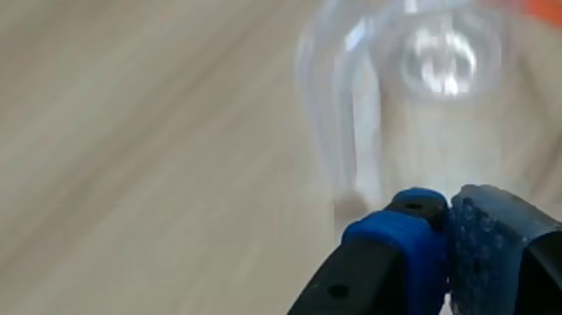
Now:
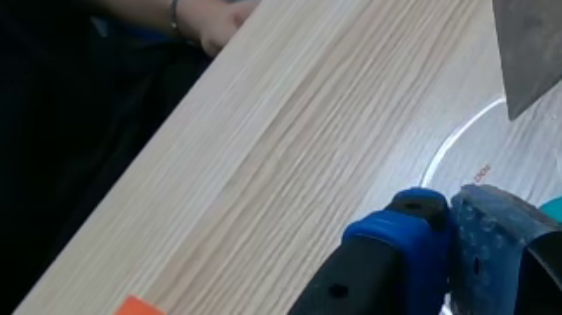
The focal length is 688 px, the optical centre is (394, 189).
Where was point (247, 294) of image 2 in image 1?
out of view
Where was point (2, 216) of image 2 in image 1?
out of view
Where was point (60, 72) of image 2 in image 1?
out of view
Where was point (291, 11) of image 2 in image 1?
out of view
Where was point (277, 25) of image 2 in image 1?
out of view
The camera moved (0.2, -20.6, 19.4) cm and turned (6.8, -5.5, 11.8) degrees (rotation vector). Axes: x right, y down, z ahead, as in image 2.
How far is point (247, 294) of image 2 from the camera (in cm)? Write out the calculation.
Same point in image 1: out of view, so can't triangulate
Depth ≈ 30.7 cm
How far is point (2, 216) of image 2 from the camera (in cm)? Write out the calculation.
Same point in image 1: out of view, so can't triangulate
Depth ≈ 48.6 cm
